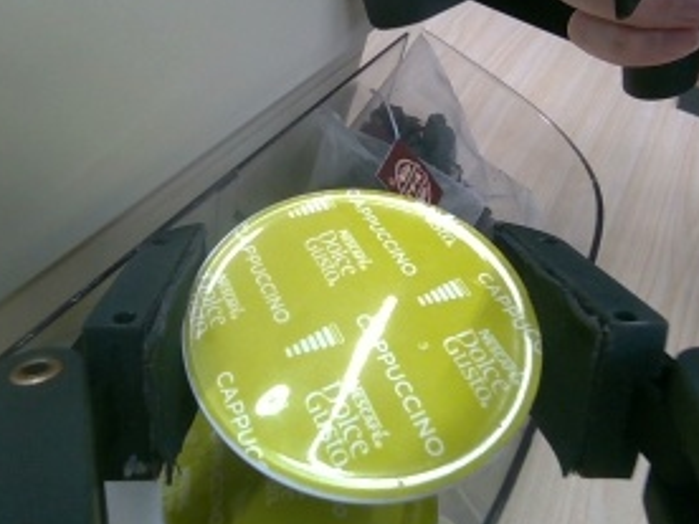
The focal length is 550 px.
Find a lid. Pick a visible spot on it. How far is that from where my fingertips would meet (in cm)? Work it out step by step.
Where the fingertips would meet: at (343, 267), depth: about 11.4 cm
Lid: at (365, 353), depth: about 7.0 cm
Ahead = object depth - fingertip depth = 7.0 - 11.4 = -4.4 cm
Right of the fingertips: about -0.1 cm
Down from the fingertips: about 0.8 cm
Distance = sqrt(ahead^2 + right^2 + down^2) = sqrt((-4.4)^2 + (-0.1)^2 + 0.8^2) = 4.5 cm
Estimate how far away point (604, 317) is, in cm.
6.9
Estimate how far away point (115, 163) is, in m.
0.092
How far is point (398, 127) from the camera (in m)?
0.170
